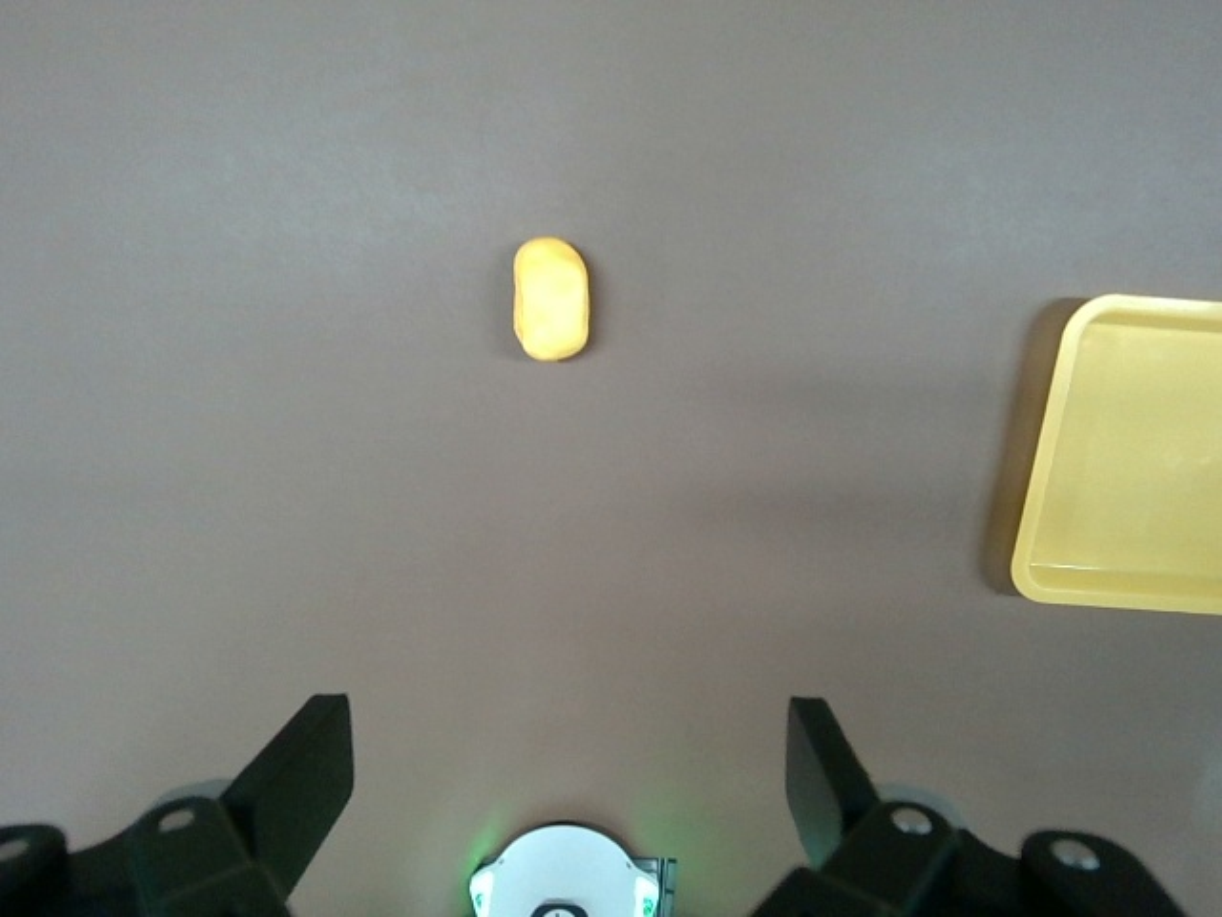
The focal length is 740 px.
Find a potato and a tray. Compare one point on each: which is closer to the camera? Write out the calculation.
Potato: pixel (550, 298), depth ≈ 55.2 cm
Tray: pixel (1127, 461), depth ≈ 62.7 cm
Comparison: 55.2 < 62.7
Closer to the camera: potato
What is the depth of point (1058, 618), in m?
0.66
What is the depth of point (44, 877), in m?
0.10
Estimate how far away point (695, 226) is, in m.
0.58
